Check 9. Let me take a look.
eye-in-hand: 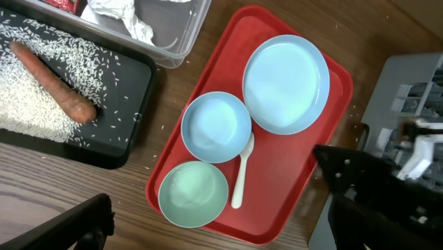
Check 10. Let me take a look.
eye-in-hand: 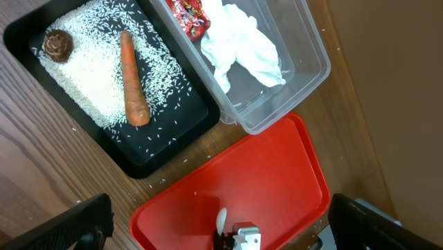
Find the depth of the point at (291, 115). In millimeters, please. 481 millimetres.
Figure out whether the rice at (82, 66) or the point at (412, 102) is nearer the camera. The rice at (82, 66).
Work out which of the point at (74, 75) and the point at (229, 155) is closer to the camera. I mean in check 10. The point at (74, 75).
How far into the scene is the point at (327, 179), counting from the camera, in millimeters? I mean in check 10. 567 millimetres.
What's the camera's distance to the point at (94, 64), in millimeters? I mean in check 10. 340 millimetres.
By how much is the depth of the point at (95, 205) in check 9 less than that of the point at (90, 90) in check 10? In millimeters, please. 261 millimetres.
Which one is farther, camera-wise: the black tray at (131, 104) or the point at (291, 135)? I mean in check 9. The point at (291, 135).
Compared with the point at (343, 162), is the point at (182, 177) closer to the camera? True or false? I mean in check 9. False.
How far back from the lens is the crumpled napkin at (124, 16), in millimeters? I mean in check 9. 333 millimetres.
